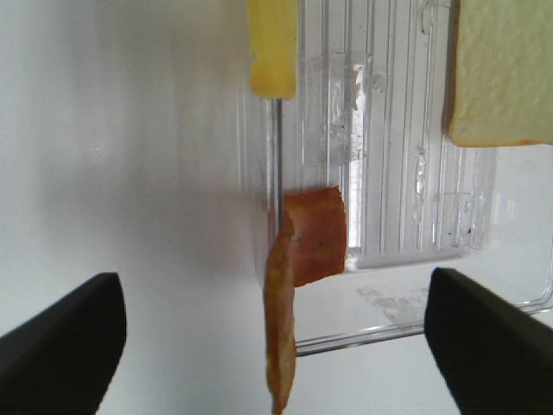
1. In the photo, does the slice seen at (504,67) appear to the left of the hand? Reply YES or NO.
NO
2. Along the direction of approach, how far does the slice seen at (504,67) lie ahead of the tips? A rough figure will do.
About 8 cm
